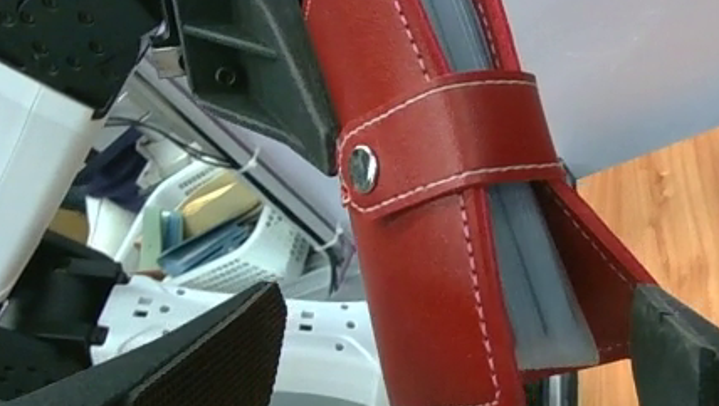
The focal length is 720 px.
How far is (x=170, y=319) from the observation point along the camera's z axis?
1.576ft

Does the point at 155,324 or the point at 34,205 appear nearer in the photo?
the point at 34,205

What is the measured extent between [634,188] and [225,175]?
0.61m

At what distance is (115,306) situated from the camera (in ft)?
1.60

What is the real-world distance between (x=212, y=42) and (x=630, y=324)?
0.15 m

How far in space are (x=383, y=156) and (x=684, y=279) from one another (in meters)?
0.48

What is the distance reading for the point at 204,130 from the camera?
790 mm

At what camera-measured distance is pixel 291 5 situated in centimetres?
18.3

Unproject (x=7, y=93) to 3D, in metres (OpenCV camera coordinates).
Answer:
(-0.157, -0.050, 0.361)

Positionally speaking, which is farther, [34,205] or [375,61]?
[34,205]

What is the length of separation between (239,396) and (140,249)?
97.8 centimetres

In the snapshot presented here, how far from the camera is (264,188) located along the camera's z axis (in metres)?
0.83

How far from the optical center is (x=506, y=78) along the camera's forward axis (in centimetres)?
13.4

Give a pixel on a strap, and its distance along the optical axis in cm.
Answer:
(452, 143), 13.0 cm

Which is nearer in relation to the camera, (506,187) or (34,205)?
(506,187)

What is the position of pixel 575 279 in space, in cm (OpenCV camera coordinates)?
(4.4, 1.5, 14.1)

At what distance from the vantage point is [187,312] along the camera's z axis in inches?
19.13

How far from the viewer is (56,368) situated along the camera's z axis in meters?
0.46
